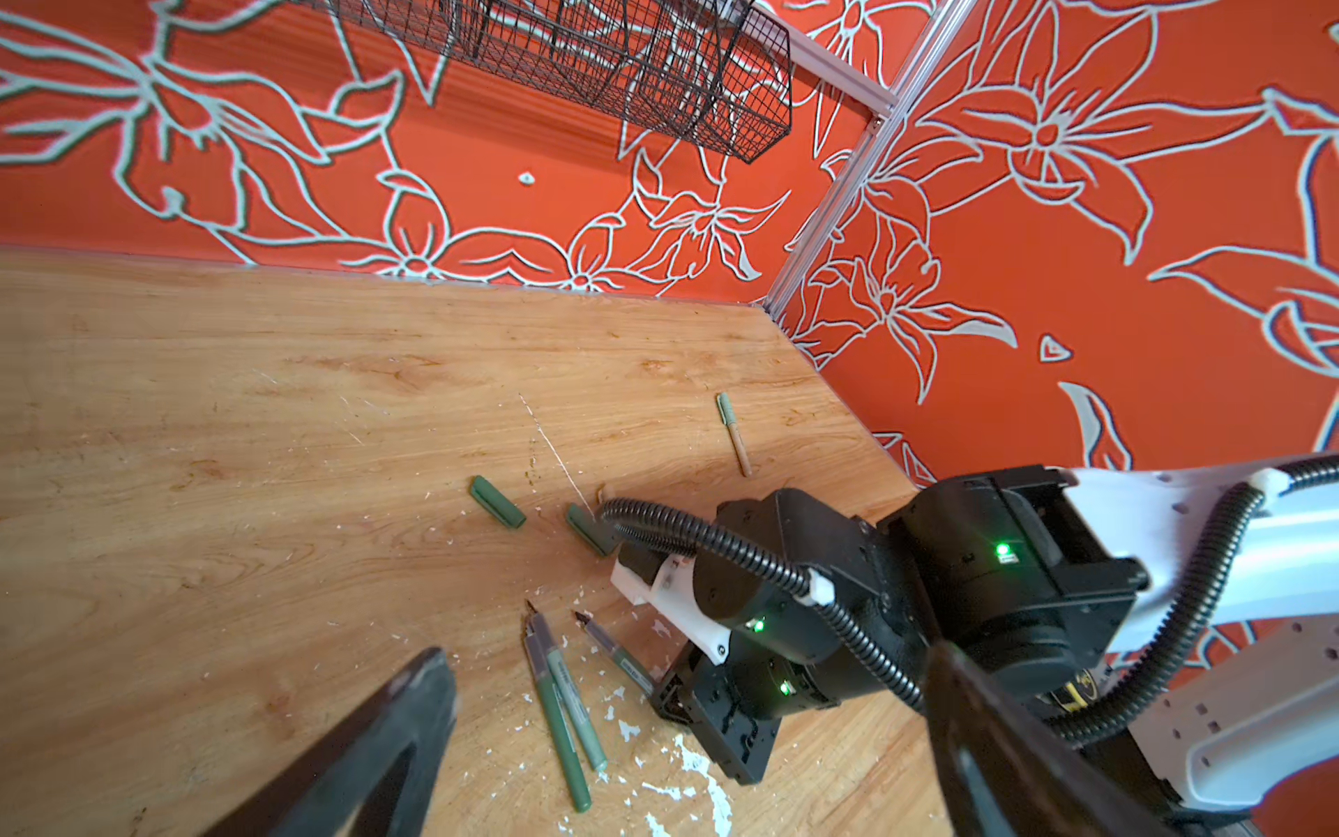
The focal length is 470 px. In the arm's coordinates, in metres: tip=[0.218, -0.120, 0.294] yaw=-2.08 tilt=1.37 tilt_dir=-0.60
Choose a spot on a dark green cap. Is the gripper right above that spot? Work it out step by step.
Dark green cap: pixel (497, 501)
Going straight down, the gripper lands: below the picture
Offset right in the picture ≈ -0.053 m
Offset up in the picture ≈ 0.228 m
Picture right, in the arm's axes = (cos(yaw), sin(yaw)) = (cos(-2.08), sin(-2.08)) = (-0.487, -0.873)
Picture up, in the arm's axes = (-sin(yaw), cos(yaw)) = (0.873, -0.487)
Move = offset right × picture right + offset up × picture up = -0.053 × (-0.487, -0.873) + 0.228 × (0.873, -0.487) = (0.225, -0.065) m
Goal = tip + move = (0.218, -0.120) + (0.225, -0.065) = (0.443, -0.185) m
Length of the move = √(0.225² + (-0.065)²) = 0.234 m
Lined up (within 0.02 m)? 0.234 ≥ 0.02, so no
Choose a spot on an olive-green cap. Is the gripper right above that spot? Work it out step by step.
Olive-green cap: pixel (590, 529)
Going straight down, the gripper lands: below the picture
Offset right in the picture ≈ 0.033 m
Offset up in the picture ≈ 0.229 m
Picture right, in the arm's axes = (cos(yaw), sin(yaw)) = (cos(-2.08), sin(-2.08)) = (-0.487, -0.873)
Picture up, in the arm's axes = (-sin(yaw), cos(yaw)) = (0.873, -0.487)
Move = offset right × picture right + offset up × picture up = 0.033 × (-0.487, -0.873) + 0.229 × (0.873, -0.487) = (0.184, -0.140) m
Goal = tip + move = (0.218, -0.120) + (0.184, -0.140) = (0.402, -0.260) m
Length of the move = √(0.184² + (-0.140)²) = 0.231 m
Lined up (within 0.02 m)? 0.231 ≥ 0.02, so no
